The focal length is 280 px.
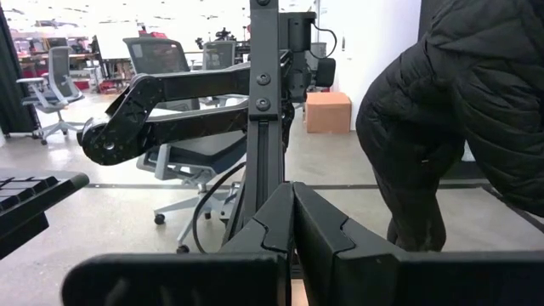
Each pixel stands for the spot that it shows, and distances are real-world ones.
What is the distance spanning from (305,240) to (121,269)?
0.06m

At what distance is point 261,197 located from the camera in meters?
0.19

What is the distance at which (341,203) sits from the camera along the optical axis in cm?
166.4

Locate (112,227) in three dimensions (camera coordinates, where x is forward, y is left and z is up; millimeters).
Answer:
(1468, 846, -395)

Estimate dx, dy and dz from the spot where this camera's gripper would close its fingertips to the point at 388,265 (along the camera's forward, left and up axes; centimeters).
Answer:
(-7.0, -0.6, 0.3)

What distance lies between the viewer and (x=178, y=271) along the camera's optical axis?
1.33 inches

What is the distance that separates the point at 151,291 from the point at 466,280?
4.0 centimetres

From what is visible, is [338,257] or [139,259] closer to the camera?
[139,259]

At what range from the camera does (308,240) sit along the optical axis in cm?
8.0

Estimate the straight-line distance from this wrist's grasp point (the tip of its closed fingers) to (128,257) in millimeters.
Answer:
80

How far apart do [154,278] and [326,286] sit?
0.150 feet

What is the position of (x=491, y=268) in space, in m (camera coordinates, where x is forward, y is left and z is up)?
(0.034, -0.027, -0.014)

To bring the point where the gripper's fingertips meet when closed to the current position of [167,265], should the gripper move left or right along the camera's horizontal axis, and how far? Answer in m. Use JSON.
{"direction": "left", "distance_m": 0.023}

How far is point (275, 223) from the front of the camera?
71 millimetres

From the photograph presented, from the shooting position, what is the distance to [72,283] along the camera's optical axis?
0.03m

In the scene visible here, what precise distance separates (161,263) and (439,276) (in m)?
0.04

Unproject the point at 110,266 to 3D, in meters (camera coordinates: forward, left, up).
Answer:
(0.034, 0.020, -0.014)

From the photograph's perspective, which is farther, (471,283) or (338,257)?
(338,257)

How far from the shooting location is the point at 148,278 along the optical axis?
0.03m

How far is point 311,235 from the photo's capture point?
0.250 ft

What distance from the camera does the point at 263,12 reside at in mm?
197

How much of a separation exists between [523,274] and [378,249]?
26 millimetres
